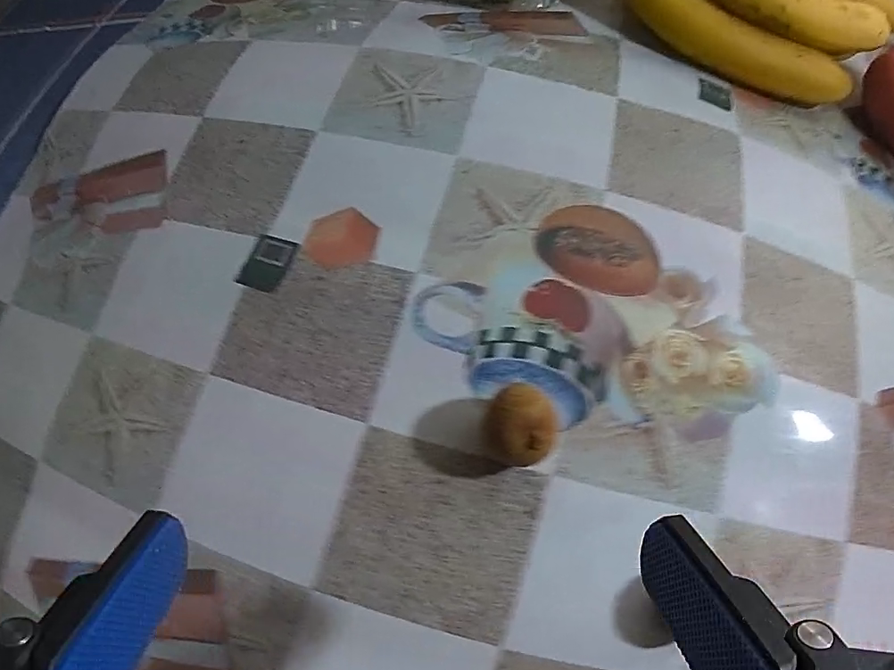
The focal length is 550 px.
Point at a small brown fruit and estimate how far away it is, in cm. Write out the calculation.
Position in the image: (521, 421)
Endpoints: (492, 398), (549, 455)
Apparent span = sqrt((549 - 492)**2 + (455 - 398)**2) = 81 px
True span ~ 2.5 cm
Distance = focal length * true span / apparent span = 550 * 2.5 / 81 = 17.0 cm
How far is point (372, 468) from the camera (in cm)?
18.5
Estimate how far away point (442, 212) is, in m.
0.218
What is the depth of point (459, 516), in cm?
17.7
